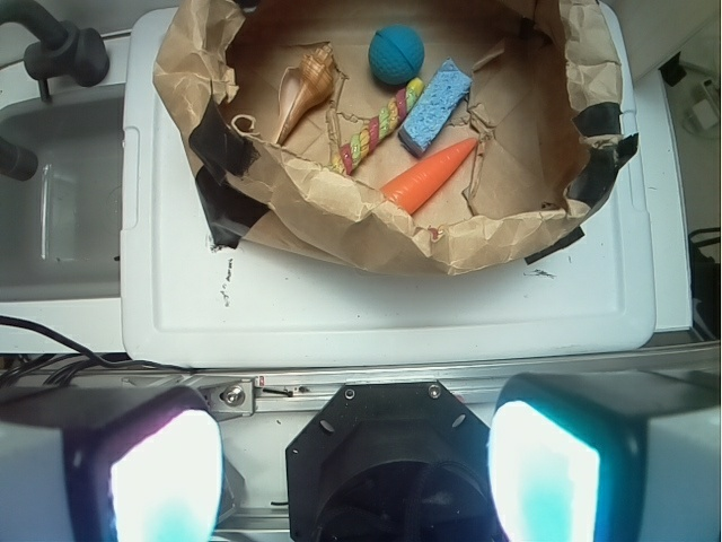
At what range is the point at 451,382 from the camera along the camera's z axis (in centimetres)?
28.4

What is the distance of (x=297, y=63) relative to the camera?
300 millimetres

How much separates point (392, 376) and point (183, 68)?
0.803ft

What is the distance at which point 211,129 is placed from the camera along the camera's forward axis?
0.189 m

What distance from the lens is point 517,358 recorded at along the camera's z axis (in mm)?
285

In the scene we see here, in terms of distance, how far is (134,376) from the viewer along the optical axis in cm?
29.7

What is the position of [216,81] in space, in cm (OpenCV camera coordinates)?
(-7.0, -10.7, 20.0)

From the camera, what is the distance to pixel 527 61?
0.908 feet

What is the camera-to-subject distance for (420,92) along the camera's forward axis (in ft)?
0.939

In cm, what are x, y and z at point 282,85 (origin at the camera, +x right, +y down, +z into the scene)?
(-4.8, -15.2, 29.1)

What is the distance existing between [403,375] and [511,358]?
8.6 centimetres

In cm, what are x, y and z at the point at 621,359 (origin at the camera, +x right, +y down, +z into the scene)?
(22.0, 6.6, 28.0)

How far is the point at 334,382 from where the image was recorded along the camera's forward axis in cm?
28.5

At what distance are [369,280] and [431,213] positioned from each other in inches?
2.71

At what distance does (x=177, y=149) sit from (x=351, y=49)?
0.165 metres

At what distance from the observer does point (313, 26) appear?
30.0 centimetres
